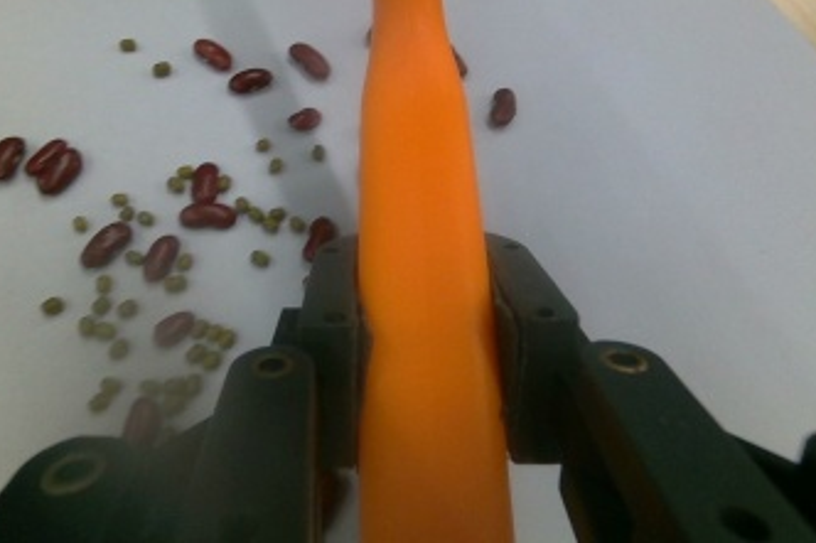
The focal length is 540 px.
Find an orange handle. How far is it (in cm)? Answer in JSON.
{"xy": [433, 465], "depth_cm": 7.2}
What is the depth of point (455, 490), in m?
0.07
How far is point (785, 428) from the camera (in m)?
0.16
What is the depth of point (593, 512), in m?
0.06
